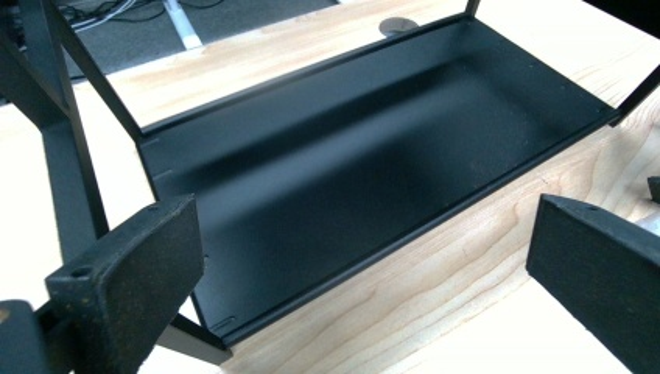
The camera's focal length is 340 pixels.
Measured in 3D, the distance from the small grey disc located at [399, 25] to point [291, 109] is 17.3 cm.
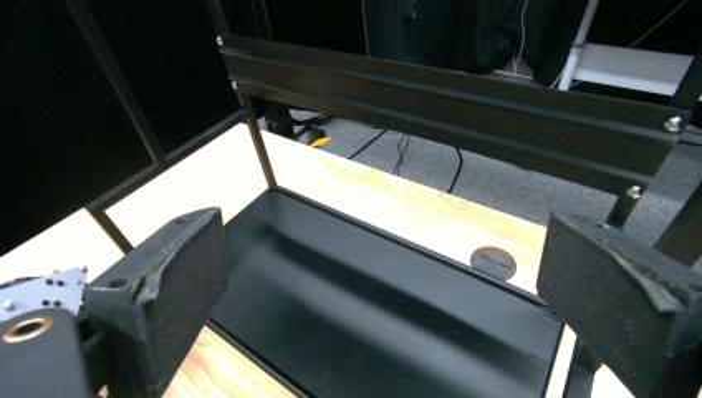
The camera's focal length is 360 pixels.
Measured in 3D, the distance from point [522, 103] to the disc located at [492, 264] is 19.8 cm.
